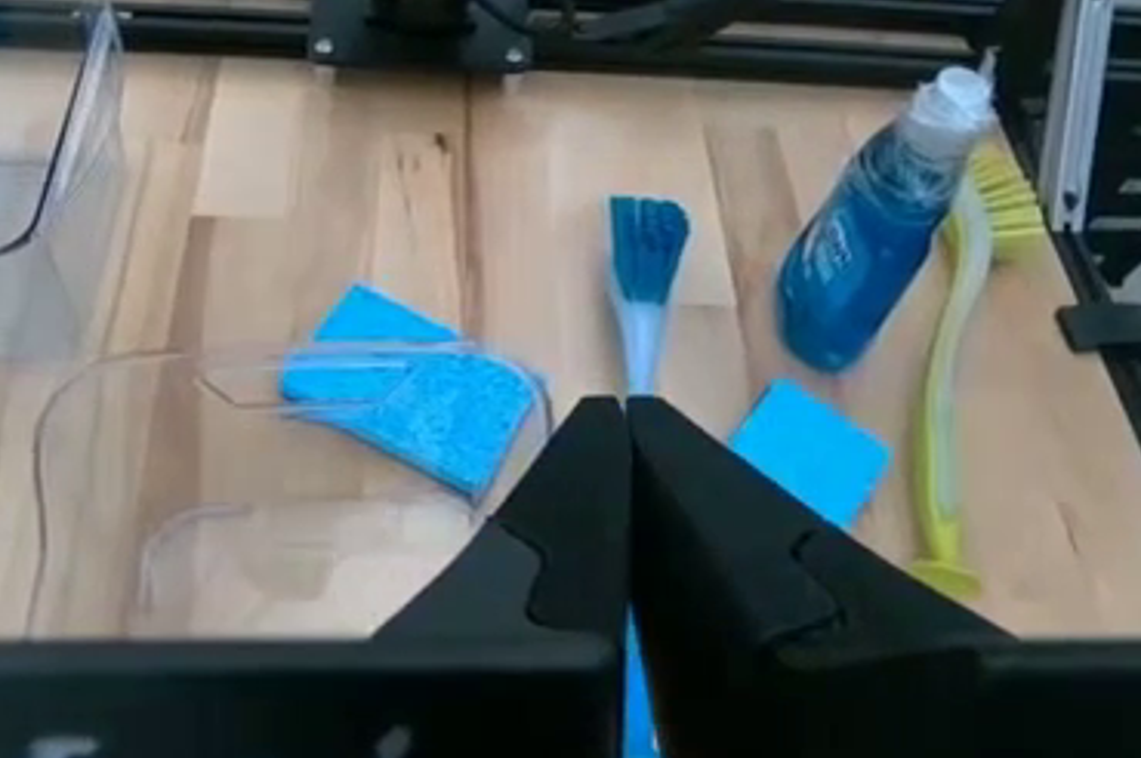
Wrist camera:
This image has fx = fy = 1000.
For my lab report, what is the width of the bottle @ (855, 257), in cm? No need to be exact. about 5 centimetres
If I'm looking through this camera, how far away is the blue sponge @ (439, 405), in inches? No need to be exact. about 17 inches
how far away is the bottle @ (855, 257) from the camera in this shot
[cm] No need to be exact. about 44 centimetres
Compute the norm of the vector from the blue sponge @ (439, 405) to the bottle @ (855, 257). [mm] about 195 millimetres
